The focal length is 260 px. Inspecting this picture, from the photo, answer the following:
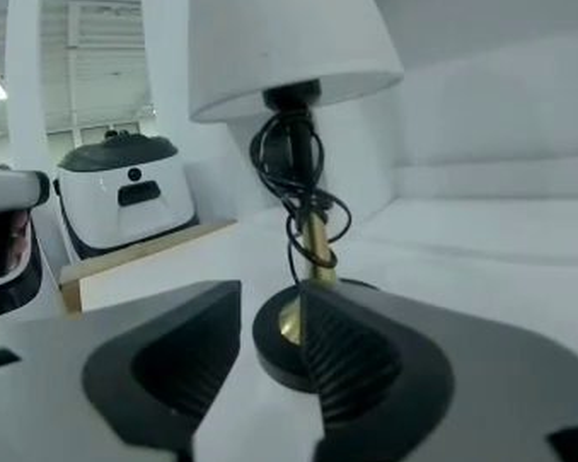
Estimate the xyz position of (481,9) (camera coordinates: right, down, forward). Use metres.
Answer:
(0.361, -0.351, 0.289)

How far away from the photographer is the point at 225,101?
0.115 m

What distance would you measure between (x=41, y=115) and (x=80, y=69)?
233.2 centimetres

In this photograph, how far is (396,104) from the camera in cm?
47.7

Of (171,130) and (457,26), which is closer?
(457,26)

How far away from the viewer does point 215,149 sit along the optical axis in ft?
3.571

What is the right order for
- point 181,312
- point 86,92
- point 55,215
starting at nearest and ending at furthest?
point 181,312 → point 55,215 → point 86,92

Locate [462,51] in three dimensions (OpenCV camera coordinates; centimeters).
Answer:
(33.2, -29.7, 35.0)

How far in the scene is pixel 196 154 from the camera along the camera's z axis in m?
1.248

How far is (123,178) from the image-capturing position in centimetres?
80.7

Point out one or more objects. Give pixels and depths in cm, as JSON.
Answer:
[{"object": "brass stem", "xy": [311, 242], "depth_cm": 19.5}]

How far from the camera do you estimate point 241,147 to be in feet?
1.850

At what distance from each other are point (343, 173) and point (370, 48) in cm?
30.5

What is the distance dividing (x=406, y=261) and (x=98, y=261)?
78.8 centimetres

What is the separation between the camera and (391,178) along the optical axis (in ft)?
1.665

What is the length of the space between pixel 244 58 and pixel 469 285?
0.977ft

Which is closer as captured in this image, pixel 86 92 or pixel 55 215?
pixel 55 215

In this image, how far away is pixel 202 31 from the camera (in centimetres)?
11.0
